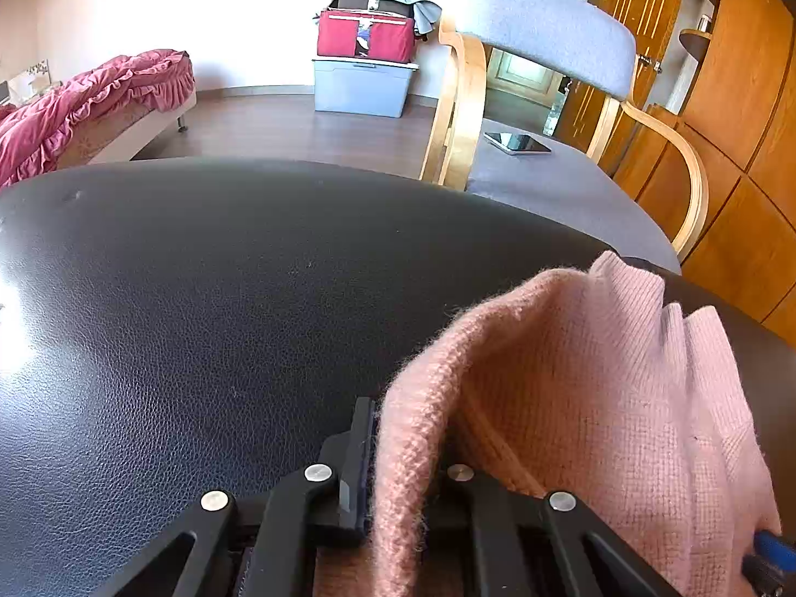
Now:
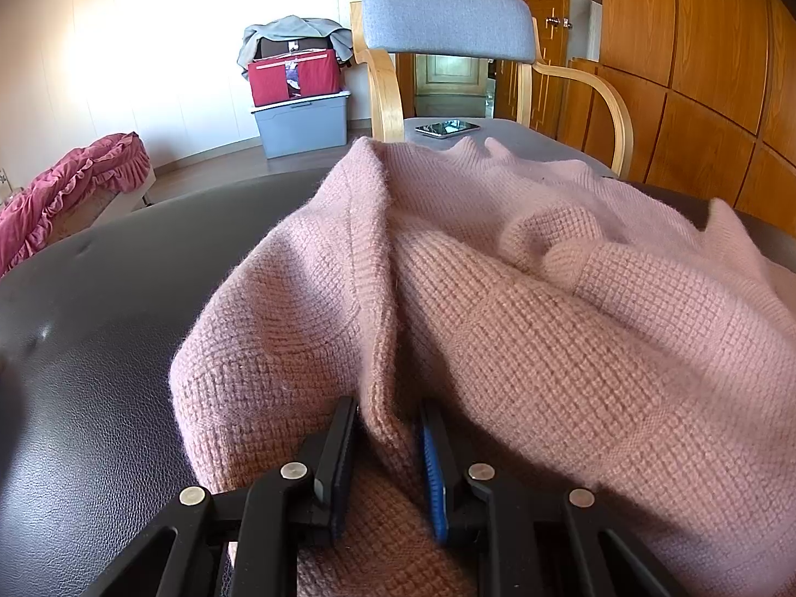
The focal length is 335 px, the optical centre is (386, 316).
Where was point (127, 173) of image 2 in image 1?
[167, 91]
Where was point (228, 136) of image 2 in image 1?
[282, 79]
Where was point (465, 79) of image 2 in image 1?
[534, 85]
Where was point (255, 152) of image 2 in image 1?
[305, 100]
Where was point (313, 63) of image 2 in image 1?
[389, 27]
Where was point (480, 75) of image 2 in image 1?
[552, 85]
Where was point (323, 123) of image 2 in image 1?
[383, 90]
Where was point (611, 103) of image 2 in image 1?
[695, 177]
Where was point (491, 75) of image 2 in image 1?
[561, 88]
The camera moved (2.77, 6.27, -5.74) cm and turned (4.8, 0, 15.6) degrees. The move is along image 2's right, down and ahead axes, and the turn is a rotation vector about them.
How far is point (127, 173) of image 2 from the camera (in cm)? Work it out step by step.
In image 1: (167, 91)
Lens distortion: too large to triangulate
Depth by eye ≈ 115.0 cm
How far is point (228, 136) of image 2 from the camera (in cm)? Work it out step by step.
In image 1: (282, 79)
Lens distortion: too large to triangulate
Depth by eye ≈ 190.4 cm
